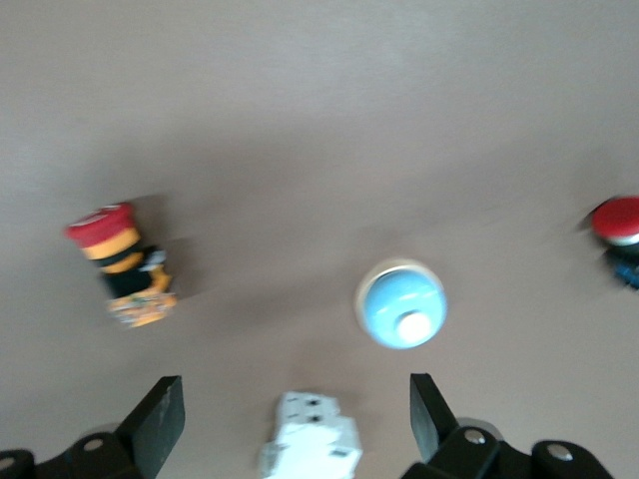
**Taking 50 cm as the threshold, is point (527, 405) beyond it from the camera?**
No

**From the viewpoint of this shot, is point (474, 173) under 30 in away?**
Yes

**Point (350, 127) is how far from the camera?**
Roughly 25.4 cm

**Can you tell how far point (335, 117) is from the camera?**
Roughly 25.1 cm

